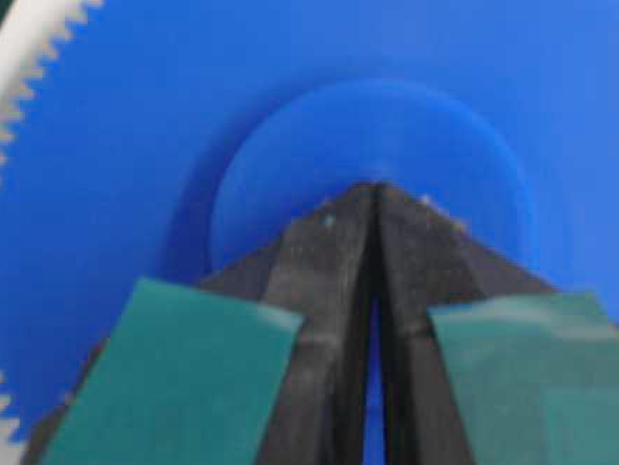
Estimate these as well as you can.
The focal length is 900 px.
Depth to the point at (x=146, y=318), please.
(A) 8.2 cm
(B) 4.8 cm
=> A
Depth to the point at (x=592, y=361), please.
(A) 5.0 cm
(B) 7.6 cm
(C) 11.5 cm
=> B
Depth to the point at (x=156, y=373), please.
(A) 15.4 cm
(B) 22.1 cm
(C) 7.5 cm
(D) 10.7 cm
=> C
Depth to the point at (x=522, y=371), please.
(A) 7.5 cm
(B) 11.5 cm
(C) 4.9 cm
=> A
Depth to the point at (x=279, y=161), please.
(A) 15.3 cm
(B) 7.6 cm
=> A
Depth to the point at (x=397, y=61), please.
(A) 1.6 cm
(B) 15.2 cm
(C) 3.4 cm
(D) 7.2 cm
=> B
